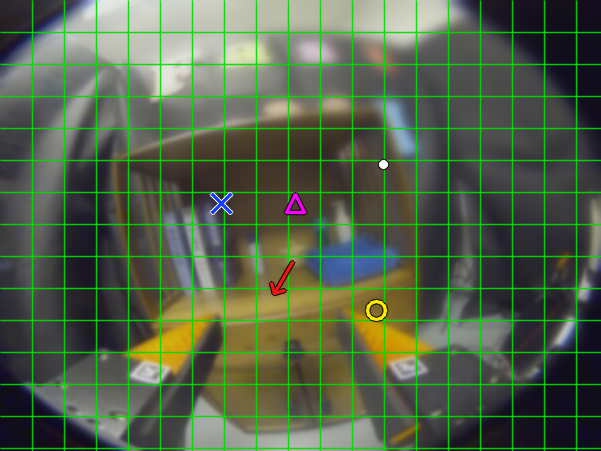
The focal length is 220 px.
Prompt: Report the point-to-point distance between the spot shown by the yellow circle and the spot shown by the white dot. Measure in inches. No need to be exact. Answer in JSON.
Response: {"value_in": 26}

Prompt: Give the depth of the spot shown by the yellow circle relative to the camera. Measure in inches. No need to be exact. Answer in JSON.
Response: {"value_in": 16}

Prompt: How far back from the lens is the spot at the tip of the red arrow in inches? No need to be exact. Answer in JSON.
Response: {"value_in": 19}

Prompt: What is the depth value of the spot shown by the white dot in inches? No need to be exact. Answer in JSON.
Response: {"value_in": 33}

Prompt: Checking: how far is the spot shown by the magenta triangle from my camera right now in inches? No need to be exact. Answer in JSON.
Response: {"value_in": 31}

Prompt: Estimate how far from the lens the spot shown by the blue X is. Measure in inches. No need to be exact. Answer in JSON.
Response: {"value_in": 26}

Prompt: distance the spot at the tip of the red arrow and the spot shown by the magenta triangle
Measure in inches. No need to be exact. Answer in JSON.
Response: {"value_in": 16}

